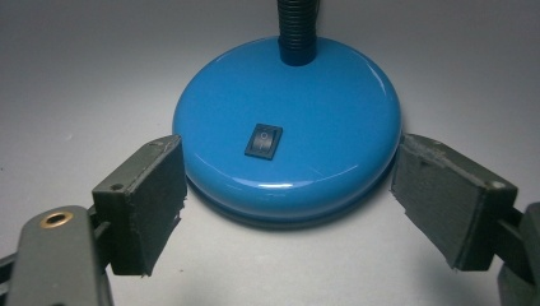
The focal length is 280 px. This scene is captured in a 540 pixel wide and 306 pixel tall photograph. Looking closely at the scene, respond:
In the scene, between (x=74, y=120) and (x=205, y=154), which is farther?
(x=74, y=120)

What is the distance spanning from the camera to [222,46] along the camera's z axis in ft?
0.806

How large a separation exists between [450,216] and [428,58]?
0.590 ft

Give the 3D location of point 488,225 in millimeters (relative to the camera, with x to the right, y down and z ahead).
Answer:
(53, 18, 67)

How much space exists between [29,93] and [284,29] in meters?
0.226

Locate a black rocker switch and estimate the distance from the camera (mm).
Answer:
(264, 140), 148 mm

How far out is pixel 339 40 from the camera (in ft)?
0.767

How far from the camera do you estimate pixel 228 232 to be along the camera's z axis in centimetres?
14.8

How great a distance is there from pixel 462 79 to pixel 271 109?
0.466ft

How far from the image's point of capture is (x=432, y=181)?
79 mm

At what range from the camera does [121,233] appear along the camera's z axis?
68 mm

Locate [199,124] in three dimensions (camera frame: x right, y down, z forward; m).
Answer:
(-0.041, -0.017, 0.162)

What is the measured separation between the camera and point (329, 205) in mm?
138

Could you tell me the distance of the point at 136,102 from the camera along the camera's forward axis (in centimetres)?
21.4

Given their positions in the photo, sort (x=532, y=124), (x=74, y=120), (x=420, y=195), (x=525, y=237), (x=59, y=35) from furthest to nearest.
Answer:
(x=59, y=35), (x=74, y=120), (x=532, y=124), (x=420, y=195), (x=525, y=237)

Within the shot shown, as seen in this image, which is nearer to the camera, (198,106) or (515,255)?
(515,255)

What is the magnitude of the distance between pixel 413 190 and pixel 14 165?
0.245 m

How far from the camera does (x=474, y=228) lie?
2.65 inches
